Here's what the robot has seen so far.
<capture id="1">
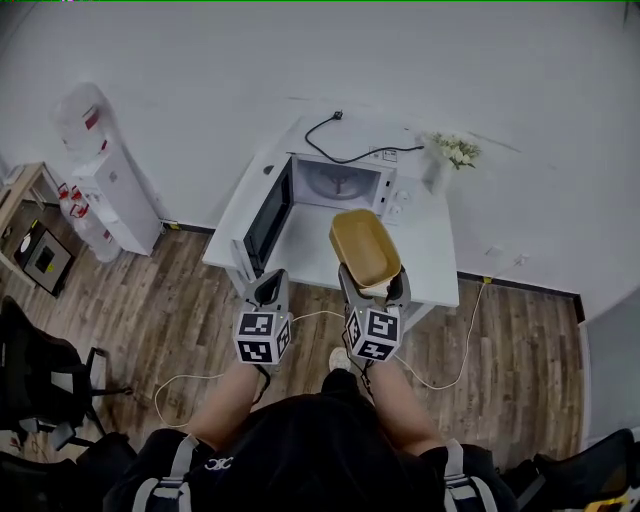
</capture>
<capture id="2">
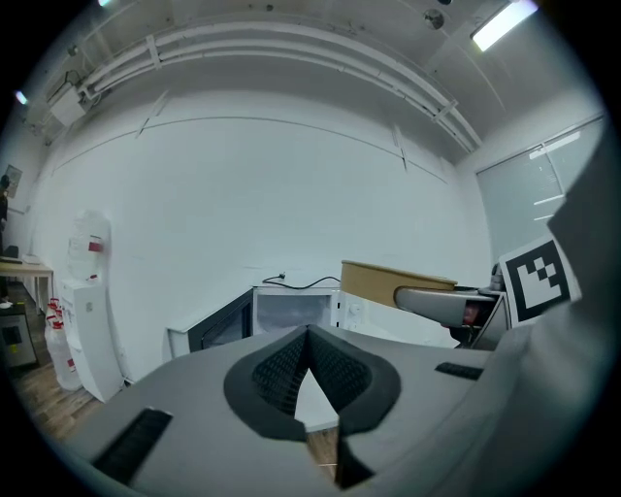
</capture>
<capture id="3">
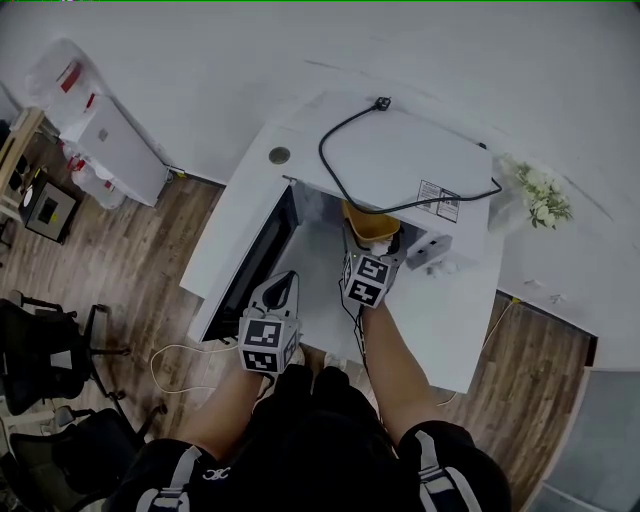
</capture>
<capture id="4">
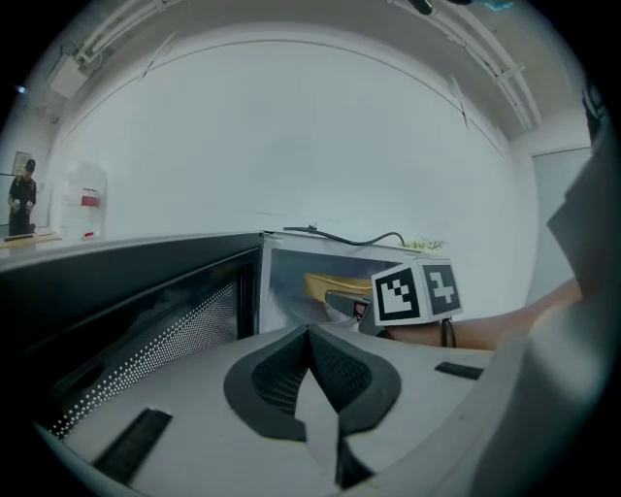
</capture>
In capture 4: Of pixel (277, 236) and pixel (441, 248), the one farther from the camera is pixel (441, 248).
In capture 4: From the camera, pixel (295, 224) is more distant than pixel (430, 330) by 0.463 m.
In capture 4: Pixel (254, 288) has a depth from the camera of 0.230 m.
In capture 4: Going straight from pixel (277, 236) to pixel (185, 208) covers 0.577 m.
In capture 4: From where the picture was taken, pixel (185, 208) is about 0.519 m away.
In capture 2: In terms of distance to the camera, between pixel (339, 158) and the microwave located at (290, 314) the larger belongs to pixel (339, 158).
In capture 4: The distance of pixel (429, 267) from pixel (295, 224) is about 0.503 m.
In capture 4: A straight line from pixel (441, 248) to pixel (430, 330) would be 0.694 m long.
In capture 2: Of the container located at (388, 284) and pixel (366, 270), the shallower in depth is the container located at (388, 284).
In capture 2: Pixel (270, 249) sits 0.860 m from the camera.
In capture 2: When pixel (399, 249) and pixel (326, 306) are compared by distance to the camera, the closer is pixel (326, 306).
